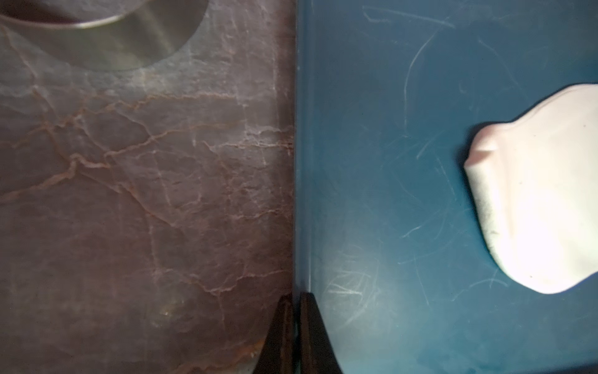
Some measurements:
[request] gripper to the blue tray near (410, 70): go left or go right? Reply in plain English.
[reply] To line up with the blue tray near (410, 70), the gripper must shift right.
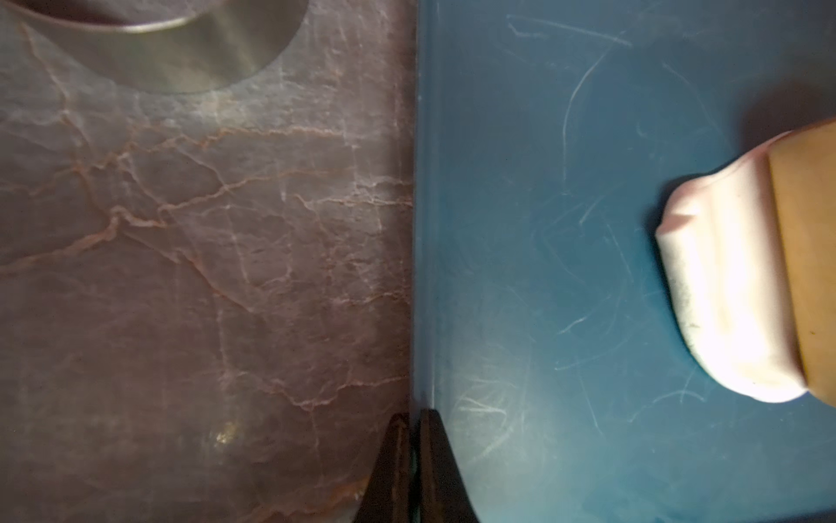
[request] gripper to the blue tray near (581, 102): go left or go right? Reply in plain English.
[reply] To line up with the blue tray near (581, 102), the gripper must shift right.
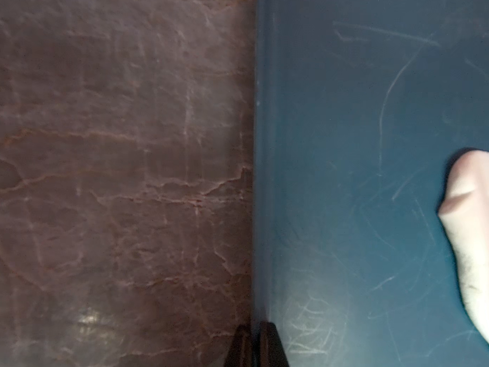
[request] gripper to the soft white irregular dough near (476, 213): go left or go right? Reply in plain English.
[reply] To line up with the soft white irregular dough near (476, 213), the gripper must shift right.
